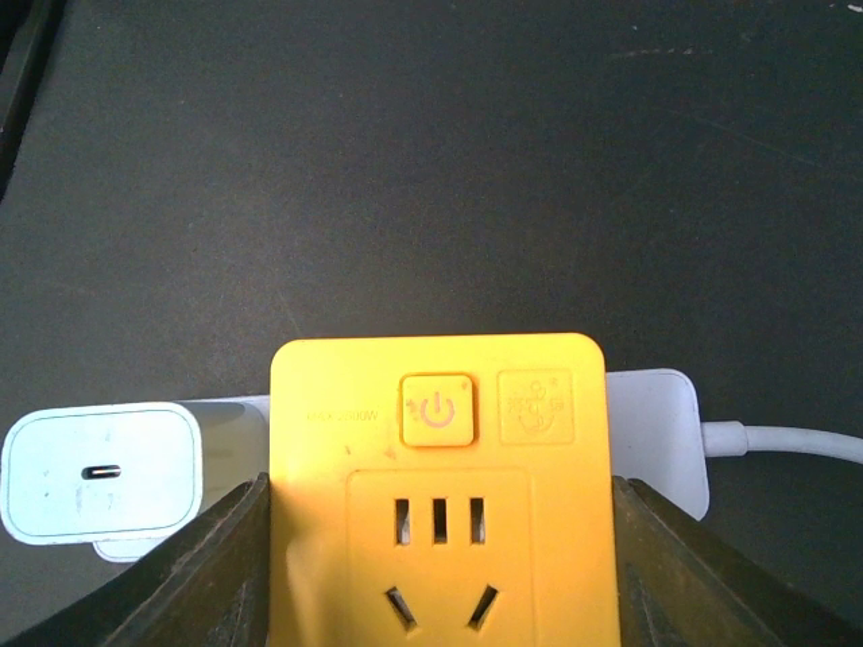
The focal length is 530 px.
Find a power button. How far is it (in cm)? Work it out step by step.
Location: (438, 409)
Edge pixels: (437, 375), (437, 446)
Apparent size = 446 - 375 = 71 px
Physical size ≈ 1.2 cm
Distance = focal length × physical size / apparent size = 530 × 1.2 / 71 = 9.0 cm
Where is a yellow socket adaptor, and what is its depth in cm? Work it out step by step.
Location: (438, 446)
Edge pixels: (273, 490), (611, 490)
Apparent size = 611 - 273 = 338 px
Physical size ≈ 5.8 cm
Distance = focal length × physical size / apparent size = 530 × 5.8 / 338 = 9.1 cm
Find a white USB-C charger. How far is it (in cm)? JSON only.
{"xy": [99, 487], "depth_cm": 10.9}
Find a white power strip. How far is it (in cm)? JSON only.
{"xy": [660, 432], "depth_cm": 14.9}
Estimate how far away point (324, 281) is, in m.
0.186
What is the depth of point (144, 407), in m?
0.110
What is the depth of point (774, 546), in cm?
16.6
